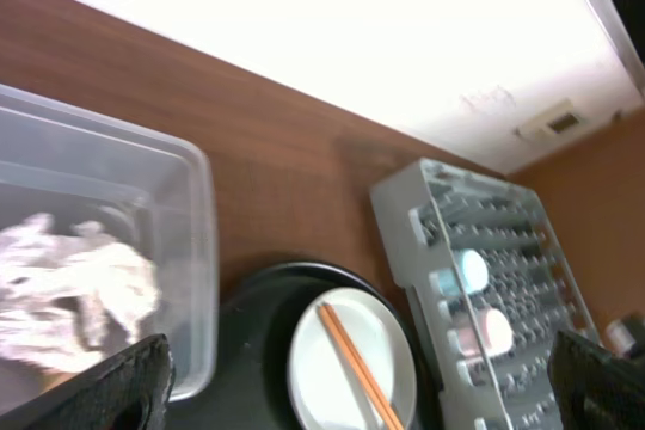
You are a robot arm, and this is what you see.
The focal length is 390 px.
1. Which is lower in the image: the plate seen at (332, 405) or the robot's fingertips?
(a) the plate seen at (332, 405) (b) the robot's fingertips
(a)
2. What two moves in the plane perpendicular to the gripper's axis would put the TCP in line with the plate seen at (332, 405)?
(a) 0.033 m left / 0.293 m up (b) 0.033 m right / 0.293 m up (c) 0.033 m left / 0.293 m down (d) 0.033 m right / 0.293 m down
(c)
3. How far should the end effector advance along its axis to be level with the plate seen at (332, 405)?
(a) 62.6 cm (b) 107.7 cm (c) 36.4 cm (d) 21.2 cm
(d)
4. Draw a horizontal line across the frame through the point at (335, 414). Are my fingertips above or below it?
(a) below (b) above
(b)
